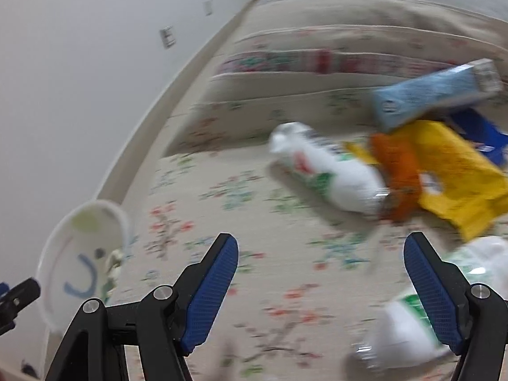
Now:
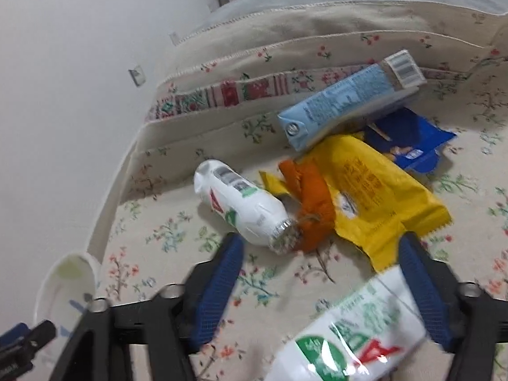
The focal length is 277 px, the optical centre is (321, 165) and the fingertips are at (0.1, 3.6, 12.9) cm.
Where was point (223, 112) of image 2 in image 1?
[312, 78]
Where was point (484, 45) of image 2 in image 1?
out of view
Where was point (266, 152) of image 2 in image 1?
[344, 126]
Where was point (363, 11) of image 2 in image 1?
[452, 16]
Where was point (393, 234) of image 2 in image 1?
[479, 211]
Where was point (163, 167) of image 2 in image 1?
[230, 123]
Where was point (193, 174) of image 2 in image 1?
[269, 134]
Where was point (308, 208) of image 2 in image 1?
[401, 180]
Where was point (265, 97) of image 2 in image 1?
[355, 73]
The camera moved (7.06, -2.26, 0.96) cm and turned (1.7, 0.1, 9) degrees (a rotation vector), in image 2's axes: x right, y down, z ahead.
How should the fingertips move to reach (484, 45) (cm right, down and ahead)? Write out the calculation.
Match in image 1: out of view, so can't triangulate
Estimated depth ≈ 21.5 cm
Right of the camera ≈ 15.8 cm
Down from the camera ≈ -11.7 cm
From the fingertips = (right, down, depth) - fingertips = (15.8, -11.7, 21.5) - (0.1, 3.6, 12.9) = (15.7, -15.3, 8.6) cm
Between the fingers? no
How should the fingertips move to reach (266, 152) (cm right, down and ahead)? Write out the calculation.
Match in image 1: (344, 126)
Lens distortion: small
Without the rotation = (344, 126) rotated by (-1.7, -0.1, -9) degrees = (338, 131)
Disparity in x = 338 - 266 = 72 px
Pixels from centre = 338 - 321 = 17 px
Depth = (focal length · move right - pixels from centre · move ahead) / disparity = (277 · 7.06 - 17 · 0.96) / 72 = (1955.62 - 16.32) / 72 = 1939.3 / 72 = 26.9 cm
Right of the camera = (x - centre x) · depth / focal length = (266 - 321) · 26.9 / 277 = -5.3 cm
Down from the camera = (y - centre y) · depth / focal length = (152 - 165) · 26.9 / 277 = -1.3 cm
From the fingertips = (right, down, depth) - fingertips = (-5.3, -1.3, 26.9) - (0.1, 3.6, 12.9) = (-5.4, -4.9, 14.0) cm
Between the fingers? no
